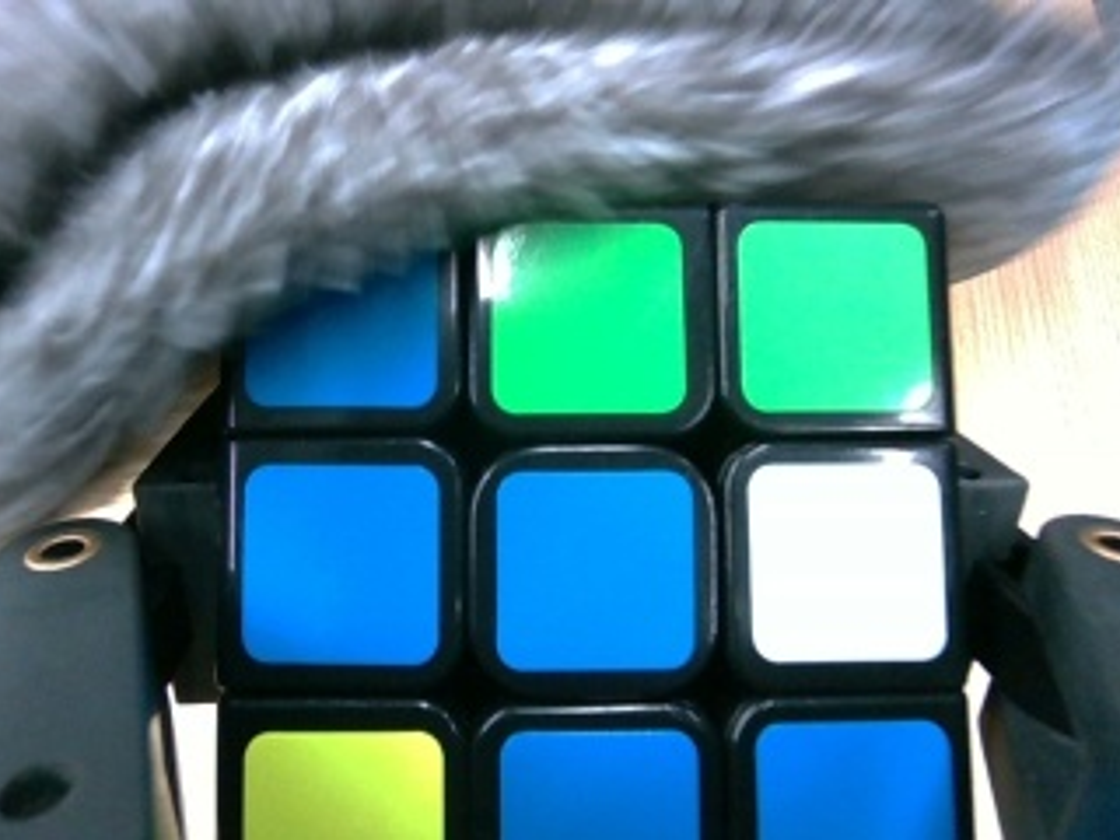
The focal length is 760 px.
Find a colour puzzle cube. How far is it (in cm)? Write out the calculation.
Location: (596, 579)
Endpoints: (232, 523), (953, 523)
Size in pixels = 953 - 232 = 721 px
Physical size ≈ 6.9 cm
Depth = focal length × physical size / size in pixels = 760 × 6.9 / 721 = 7.3 cm
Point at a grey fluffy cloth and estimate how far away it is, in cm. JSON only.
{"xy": [491, 113], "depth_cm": 7.8}
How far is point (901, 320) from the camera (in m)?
0.074
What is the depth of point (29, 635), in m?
0.061
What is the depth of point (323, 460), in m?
0.073
